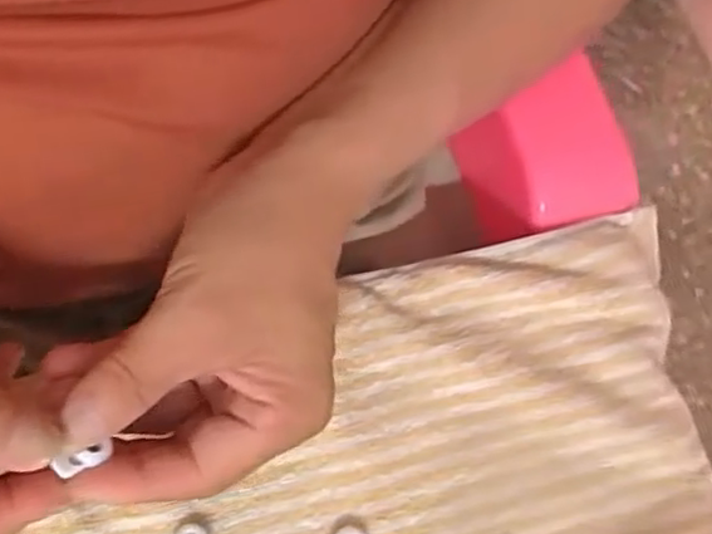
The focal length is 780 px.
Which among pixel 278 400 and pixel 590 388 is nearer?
pixel 278 400

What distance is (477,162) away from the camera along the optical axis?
38.6 cm

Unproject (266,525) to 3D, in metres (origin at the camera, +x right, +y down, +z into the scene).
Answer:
(-0.036, 0.102, 0.305)

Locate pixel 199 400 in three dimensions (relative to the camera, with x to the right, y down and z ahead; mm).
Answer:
(-59, 50, 283)

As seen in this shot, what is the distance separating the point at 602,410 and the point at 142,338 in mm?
192

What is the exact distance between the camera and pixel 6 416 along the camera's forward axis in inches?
8.97

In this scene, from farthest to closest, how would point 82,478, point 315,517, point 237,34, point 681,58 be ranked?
point 681,58, point 315,517, point 237,34, point 82,478

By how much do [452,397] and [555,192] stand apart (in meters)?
0.101

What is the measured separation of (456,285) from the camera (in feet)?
1.109

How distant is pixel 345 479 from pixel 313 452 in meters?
0.016

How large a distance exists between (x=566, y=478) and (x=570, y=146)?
0.141 metres

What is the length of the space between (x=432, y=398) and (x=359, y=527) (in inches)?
2.30

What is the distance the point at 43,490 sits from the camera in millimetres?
237

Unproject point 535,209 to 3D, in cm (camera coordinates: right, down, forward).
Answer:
(7.5, -2.5, 36.0)

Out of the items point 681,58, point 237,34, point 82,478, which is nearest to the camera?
point 82,478

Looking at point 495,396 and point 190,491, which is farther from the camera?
point 495,396

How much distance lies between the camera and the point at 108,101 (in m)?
0.259

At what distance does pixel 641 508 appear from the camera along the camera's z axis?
325 mm

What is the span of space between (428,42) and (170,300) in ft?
0.466

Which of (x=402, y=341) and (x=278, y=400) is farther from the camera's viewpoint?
(x=402, y=341)

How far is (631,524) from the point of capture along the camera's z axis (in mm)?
323

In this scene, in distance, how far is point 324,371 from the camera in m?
0.262

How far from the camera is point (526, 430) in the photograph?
32.8 cm
